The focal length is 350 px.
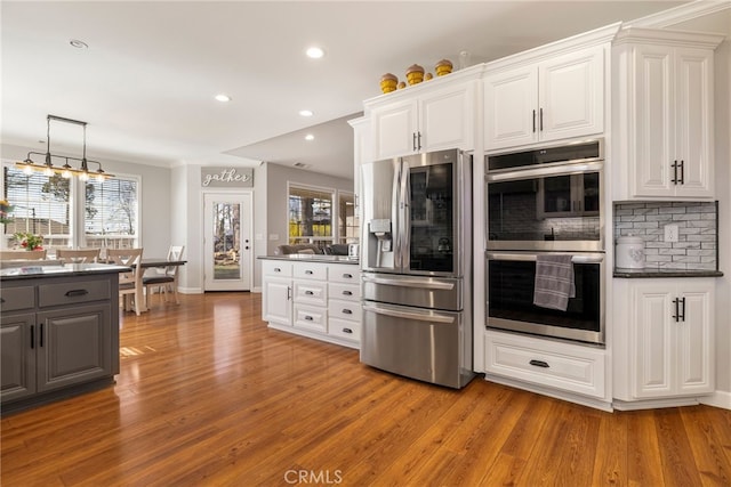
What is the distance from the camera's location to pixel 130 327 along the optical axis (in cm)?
437

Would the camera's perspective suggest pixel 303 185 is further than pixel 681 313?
Yes

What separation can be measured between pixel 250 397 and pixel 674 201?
10.3 feet

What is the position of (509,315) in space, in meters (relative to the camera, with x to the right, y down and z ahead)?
(1.04, 0.52, 2.52)

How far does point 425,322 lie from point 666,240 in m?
1.78

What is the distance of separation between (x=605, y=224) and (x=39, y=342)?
145 inches

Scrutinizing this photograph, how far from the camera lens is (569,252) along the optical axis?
229 cm

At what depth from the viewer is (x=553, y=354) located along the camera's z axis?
2367 mm

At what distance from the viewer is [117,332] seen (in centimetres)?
261

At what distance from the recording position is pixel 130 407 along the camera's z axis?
229 centimetres

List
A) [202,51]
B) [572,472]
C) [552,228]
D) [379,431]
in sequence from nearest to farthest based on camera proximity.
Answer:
[572,472], [379,431], [552,228], [202,51]

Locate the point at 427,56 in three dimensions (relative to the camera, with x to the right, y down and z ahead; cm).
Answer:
(54, -163, 305)

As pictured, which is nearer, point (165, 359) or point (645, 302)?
point (645, 302)

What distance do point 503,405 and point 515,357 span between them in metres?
0.36

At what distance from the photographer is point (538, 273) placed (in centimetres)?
236

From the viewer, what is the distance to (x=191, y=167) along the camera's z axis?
24.0 ft

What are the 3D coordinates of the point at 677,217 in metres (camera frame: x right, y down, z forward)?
(2.18, -0.18, 2.45)

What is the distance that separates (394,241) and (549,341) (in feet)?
4.26

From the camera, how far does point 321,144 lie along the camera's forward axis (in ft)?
20.3

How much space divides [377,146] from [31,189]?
20.5 ft

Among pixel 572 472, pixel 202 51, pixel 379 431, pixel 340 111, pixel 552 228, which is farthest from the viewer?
pixel 340 111

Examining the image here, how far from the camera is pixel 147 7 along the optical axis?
2.41 metres
